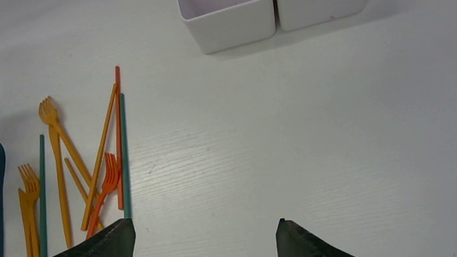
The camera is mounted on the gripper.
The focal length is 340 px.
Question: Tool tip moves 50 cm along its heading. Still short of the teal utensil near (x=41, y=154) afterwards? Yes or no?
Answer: no

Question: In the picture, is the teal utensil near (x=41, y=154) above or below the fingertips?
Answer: above

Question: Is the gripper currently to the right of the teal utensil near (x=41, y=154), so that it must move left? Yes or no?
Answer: yes

